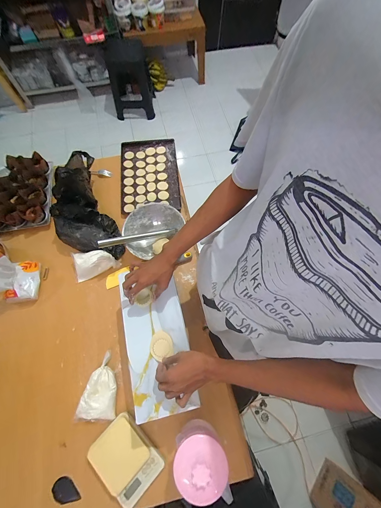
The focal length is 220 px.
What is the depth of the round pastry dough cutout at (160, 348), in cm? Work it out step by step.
Opposite edges: (161, 330), (161, 362)
Real size ≈ 8.5 cm
Size in the image = 362 - 330 = 32 px
Depth = focal length · real size / size in the image = 220 · 8.5 / 32 = 58.4 cm
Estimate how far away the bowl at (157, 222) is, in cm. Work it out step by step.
Opposite edges: (171, 205), (128, 250)
Real size ≈ 22.6 cm
Size in the image = √((171 - 128)² + (250 - 205)²) = 62 px
Depth = focal length · real size / size in the image = 220 · 22.6 / 62 = 80.2 cm
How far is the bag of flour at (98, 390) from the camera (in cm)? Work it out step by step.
Opposite edges: (108, 351), (105, 420)
Real size ≈ 20.8 cm
Size in the image = √((108 - 105)² + (420 - 351)²) = 69 px
Depth = focal length · real size / size in the image = 220 · 20.8 / 69 = 66.3 cm
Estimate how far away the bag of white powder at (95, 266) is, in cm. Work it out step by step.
Opposite edges: (75, 271), (118, 261)
Real size ≈ 15.7 cm
Size in the image = √((118 - 75)² + (271 - 261)²) = 44 px
Depth = focal length · real size / size in the image = 220 · 15.7 / 44 = 78.5 cm
